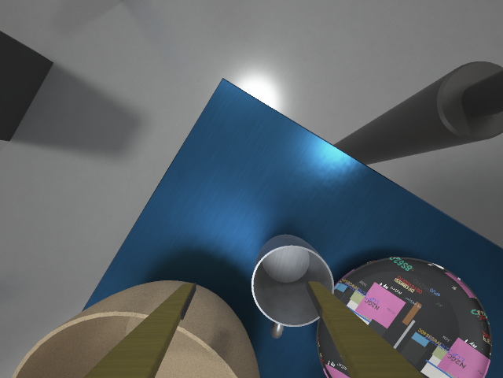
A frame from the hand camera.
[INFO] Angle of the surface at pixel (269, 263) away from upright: 90°
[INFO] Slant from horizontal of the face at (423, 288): 0°
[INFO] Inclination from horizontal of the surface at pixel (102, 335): 66°
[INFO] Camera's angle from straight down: 4°
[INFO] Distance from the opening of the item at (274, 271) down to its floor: 76 millimetres
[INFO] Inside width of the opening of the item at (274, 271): 74 millimetres
